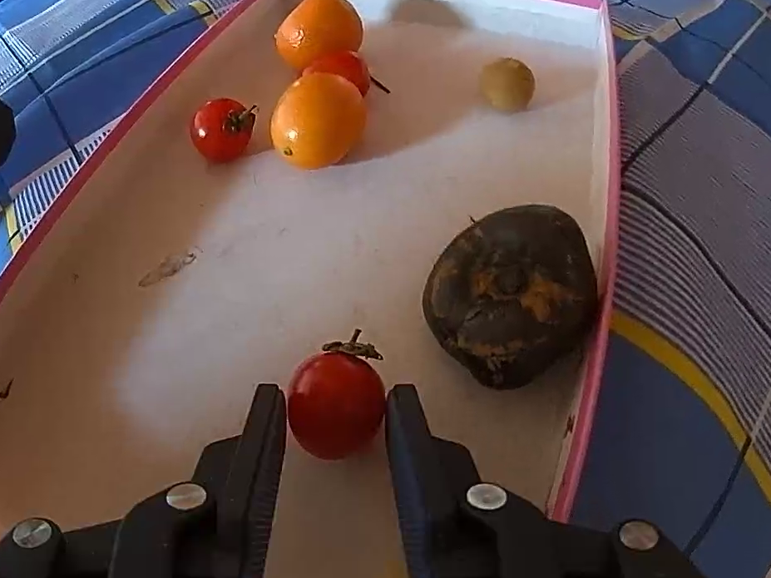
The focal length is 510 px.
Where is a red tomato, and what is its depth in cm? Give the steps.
Position in the image: (222, 123)
Edges: (210, 161), (231, 99)
Span in pixels = √((231 − 210)² + (161 − 99)²) = 65 px
Physical span ≈ 2.7 cm
Depth = focal length × physical span ÷ span in pixels = 510 × 2.7 ÷ 65 = 21.2 cm
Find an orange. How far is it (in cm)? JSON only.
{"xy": [319, 116], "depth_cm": 18.0}
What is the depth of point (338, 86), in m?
0.184
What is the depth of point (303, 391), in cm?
12.2
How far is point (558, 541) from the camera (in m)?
0.070
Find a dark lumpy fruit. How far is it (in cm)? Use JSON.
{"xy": [513, 288], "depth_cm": 12.5}
